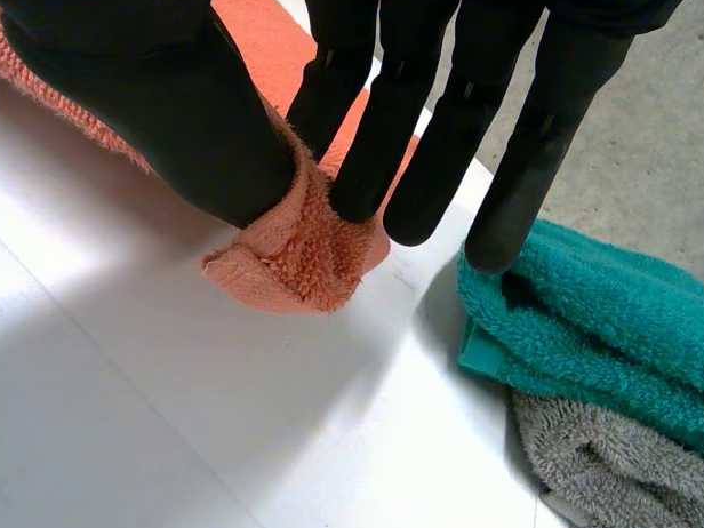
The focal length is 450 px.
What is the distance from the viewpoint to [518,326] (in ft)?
0.62

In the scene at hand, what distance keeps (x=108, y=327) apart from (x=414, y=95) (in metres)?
0.11

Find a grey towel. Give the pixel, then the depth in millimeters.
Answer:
[607, 469], 198 millimeters

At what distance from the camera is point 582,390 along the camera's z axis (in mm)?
191

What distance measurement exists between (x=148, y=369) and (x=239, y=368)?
0.094 ft

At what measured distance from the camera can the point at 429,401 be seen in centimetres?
19.7

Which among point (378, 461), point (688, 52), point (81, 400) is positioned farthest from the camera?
point (688, 52)

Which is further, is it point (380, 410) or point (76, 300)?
point (380, 410)

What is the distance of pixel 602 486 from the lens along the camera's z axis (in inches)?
7.67

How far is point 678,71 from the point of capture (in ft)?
1.57

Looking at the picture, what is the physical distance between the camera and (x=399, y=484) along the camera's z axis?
6.29 inches

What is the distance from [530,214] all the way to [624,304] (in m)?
0.09

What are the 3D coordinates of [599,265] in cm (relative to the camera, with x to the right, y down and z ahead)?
(11.2, 0.1, 20.3)

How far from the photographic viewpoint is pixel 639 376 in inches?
7.00

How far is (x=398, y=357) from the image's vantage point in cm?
20.4

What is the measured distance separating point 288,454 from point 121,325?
6.4 cm

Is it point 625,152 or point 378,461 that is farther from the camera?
point 625,152

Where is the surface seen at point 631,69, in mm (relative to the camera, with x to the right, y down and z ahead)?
(312, -217, 495)
